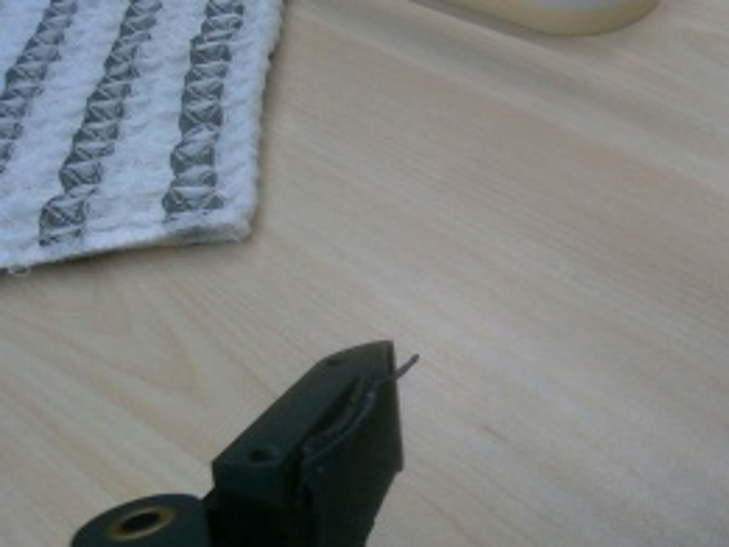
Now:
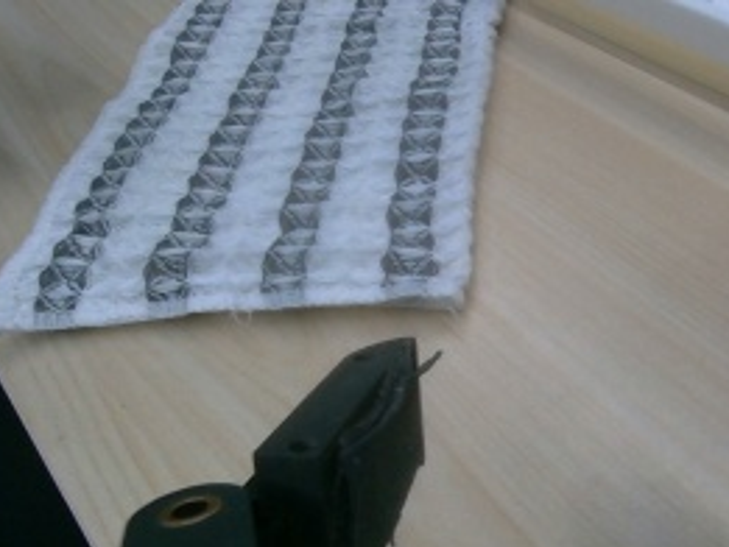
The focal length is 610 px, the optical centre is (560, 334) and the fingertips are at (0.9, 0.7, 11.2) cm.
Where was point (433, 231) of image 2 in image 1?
[217, 170]
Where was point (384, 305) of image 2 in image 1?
[170, 243]
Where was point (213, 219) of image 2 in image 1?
out of view
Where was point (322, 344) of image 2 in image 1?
[113, 287]
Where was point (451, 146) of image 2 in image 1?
[233, 92]
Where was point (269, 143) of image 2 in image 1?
[50, 112]
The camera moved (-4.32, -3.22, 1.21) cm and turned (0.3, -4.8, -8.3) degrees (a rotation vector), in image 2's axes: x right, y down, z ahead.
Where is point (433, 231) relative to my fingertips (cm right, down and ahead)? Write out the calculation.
Same point in image 1: (217, 170)
Lens distortion: small
With the camera's turn undone = (217, 170) rotated by (-0.3, 4.8, 8.3) degrees = (307, 138)
Shift in x = 307 - 433 = -126 px
Pixels from centre = 307 - 560 = -253 px
Depth = (focal length * move right - pixels from centre * move ahead) / shift = (610 * (-4.32) - (-253) * 1.21) / (-126) = (-2635.2 - (-306.13)) / (-126) = -2329.07 / (-126) = 18.5 cm
Right of the camera = (x - centre x) * depth / focal length = (433 - 560) * 18.5 / 610 = -3.9 cm
Down from the camera = (y - centre y) * depth / focal length = (231 - 334) * 18.5 / 610 = -3.1 cm
From the fingertips = (right, down, depth) - fingertips = (-3.9, -3.1, 18.5) - (0.9, 0.7, 11.2) = (-4.8, -3.8, 7.3) cm
Would closing now pinch that exact spot? no
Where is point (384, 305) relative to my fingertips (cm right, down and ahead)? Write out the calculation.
Same point in image 1: (170, 243)
Lens distortion: small
With the camera's turn undone = (170, 243) rotated by (-0.3, 4.8, 8.3) degrees = (254, 201)
Shift in x = 254 - 384 = -130 px
Pixels from centre = 254 - 560 = -306 px
Depth = (focal length * move right - pixels from centre * move ahead) / shift = (610 * (-4.32) - (-306) * 1.21) / (-130) = (-2635.2 - (-370.26)) / (-130) = -2264.94 / (-130) = 17.4 cm
Right of the camera = (x - centre x) * depth / focal length = (384 - 560) * 17.4 / 610 = -5.0 cm
Down from the camera = (y - centre y) * depth / focal length = (305 - 334) * 17.4 / 610 = -0.8 cm
From the fingertips = (right, down, depth) - fingertips = (-5.0, -0.8, 17.4) - (0.9, 0.7, 11.2) = (-5.9, -1.5, 6.2) cm
Would closing now pinch that exact spot? no
